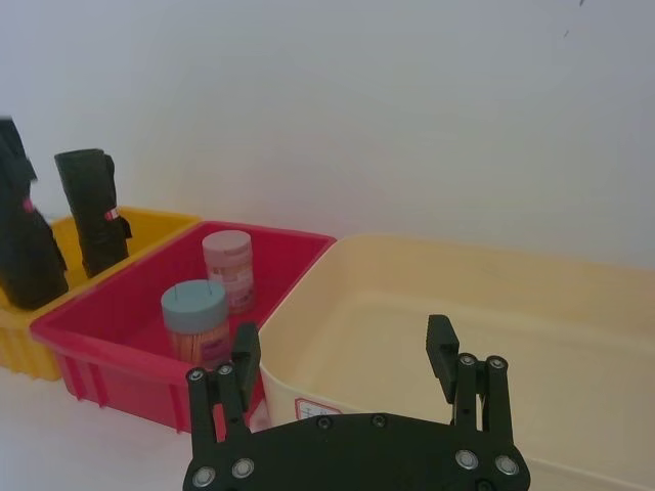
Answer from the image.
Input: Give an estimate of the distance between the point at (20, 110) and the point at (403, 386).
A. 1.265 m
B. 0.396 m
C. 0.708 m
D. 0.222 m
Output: C
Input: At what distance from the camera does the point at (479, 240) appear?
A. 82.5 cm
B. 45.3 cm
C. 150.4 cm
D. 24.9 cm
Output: B
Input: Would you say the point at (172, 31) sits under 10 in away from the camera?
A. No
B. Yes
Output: A
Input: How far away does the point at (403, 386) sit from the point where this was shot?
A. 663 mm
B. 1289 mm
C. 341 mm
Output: C
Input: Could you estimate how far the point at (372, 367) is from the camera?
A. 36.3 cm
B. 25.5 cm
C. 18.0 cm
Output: A
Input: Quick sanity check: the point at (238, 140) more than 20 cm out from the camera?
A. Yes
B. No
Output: A
